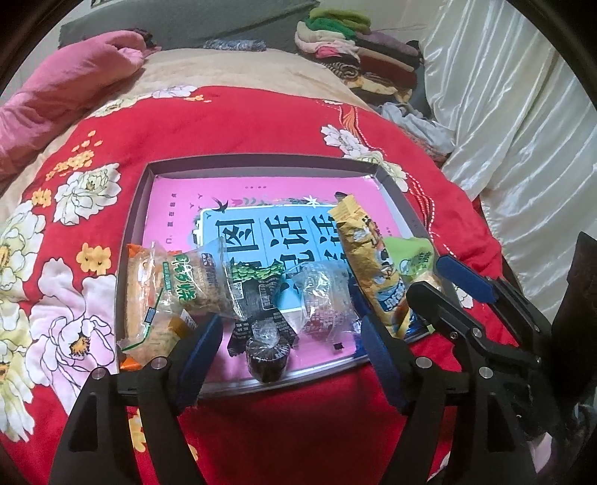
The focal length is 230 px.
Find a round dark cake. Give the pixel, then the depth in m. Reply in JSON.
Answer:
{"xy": [267, 358], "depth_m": 0.128}

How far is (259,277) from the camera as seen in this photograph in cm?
17.0

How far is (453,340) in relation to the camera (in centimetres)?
9.6

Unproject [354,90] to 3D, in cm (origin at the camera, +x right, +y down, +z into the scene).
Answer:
(40.5, -110.8, 121.5)

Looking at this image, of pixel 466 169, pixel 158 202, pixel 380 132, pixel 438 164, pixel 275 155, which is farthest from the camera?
pixel 438 164

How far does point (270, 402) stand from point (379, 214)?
0.238m

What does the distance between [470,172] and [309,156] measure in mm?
1376

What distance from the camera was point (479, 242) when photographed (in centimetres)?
29.7

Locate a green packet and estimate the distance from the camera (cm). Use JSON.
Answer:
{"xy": [410, 254], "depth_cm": 18.0}

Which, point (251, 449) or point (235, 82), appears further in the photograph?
point (235, 82)

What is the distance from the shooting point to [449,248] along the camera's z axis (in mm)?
274

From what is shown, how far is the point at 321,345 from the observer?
165mm

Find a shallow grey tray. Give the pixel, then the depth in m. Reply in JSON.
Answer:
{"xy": [261, 160], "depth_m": 0.252}

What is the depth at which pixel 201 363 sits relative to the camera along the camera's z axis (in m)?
0.084

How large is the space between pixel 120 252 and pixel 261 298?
0.119 m

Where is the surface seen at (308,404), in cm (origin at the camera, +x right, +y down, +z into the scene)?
(1.1, 10.8, 14.1)

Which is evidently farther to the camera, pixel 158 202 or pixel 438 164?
pixel 438 164

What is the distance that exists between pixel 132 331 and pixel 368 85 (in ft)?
5.759

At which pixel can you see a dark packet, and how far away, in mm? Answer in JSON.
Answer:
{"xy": [258, 295], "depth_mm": 158}

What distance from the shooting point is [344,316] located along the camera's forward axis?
160 mm

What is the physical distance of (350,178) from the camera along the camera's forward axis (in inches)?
11.53

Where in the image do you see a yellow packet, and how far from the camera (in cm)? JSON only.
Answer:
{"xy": [369, 261], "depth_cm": 14.3}

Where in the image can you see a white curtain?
(522, 112)
